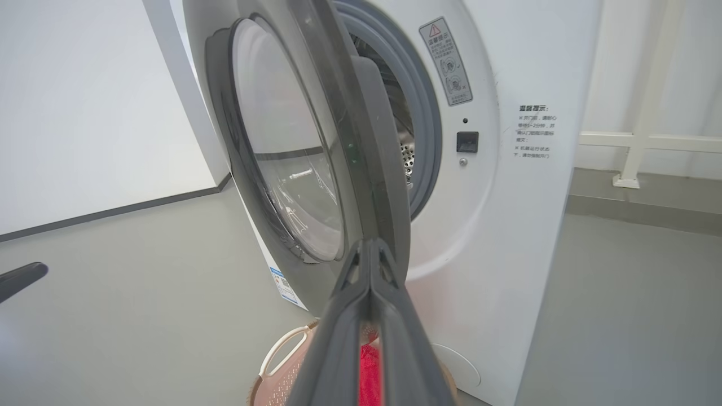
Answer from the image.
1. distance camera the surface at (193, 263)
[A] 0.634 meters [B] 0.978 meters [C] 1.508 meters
B
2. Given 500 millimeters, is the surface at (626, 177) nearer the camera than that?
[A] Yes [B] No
B
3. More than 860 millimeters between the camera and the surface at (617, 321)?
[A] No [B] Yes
A
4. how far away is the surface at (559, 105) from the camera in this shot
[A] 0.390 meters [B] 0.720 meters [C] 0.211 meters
C
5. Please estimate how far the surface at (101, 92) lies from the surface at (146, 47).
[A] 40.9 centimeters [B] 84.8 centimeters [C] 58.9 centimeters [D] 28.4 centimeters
D
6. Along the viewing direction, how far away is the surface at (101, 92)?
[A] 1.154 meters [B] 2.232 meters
A
